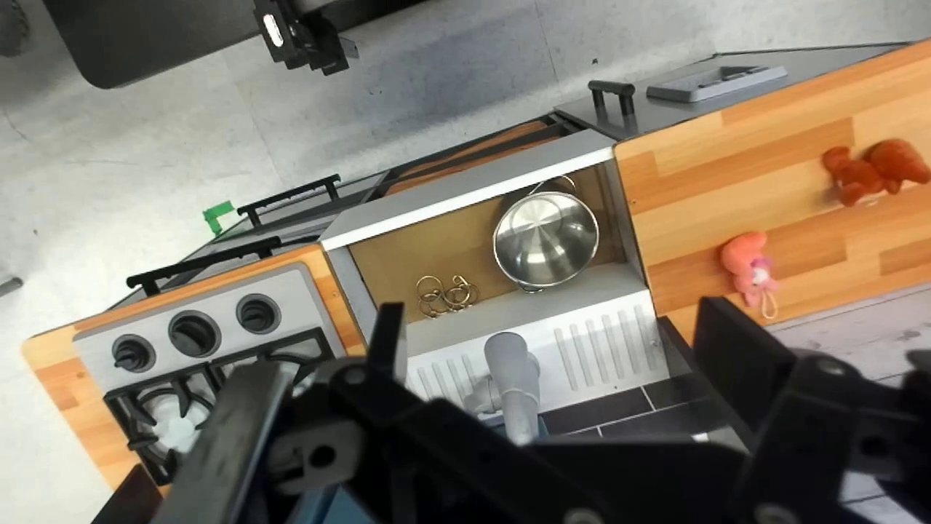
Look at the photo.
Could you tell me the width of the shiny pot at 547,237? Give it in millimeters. 122 millimeters
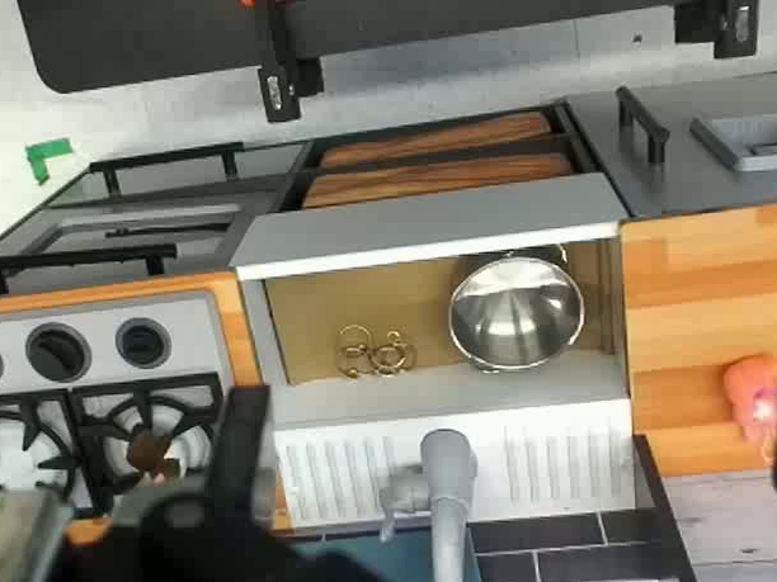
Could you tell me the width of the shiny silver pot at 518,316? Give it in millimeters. 125 millimeters
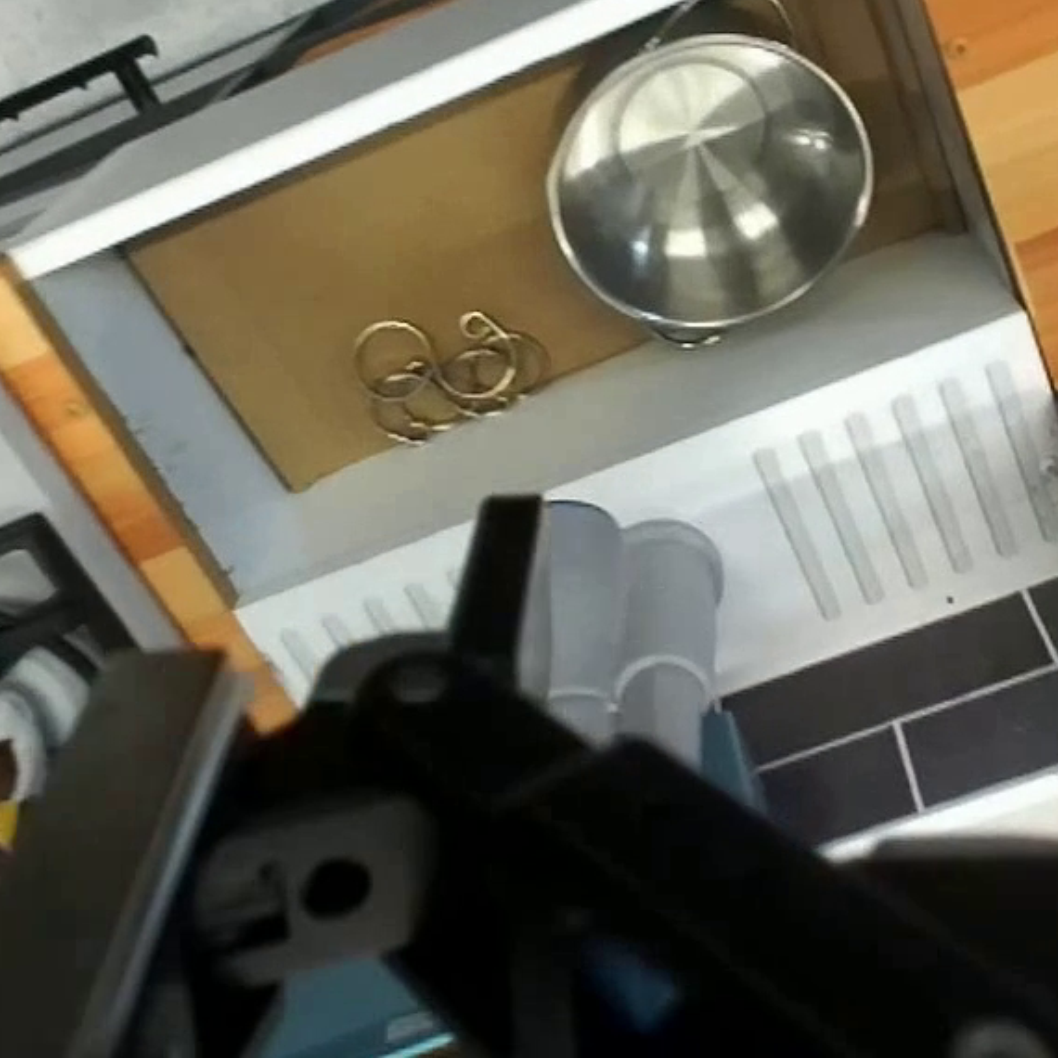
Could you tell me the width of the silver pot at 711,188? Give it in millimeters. 118 millimeters
